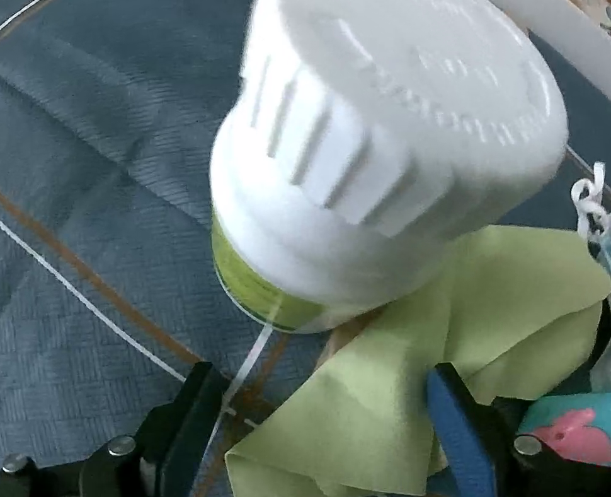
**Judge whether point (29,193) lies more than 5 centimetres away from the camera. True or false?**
True.

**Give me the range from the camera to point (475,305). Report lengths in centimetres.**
About 12.6 centimetres.

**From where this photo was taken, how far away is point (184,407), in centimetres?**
About 9.8 centimetres.

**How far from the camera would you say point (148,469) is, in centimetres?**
About 7.3 centimetres.

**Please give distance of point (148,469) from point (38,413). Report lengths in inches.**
About 2.2 inches.

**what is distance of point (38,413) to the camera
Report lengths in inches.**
About 3.8 inches.

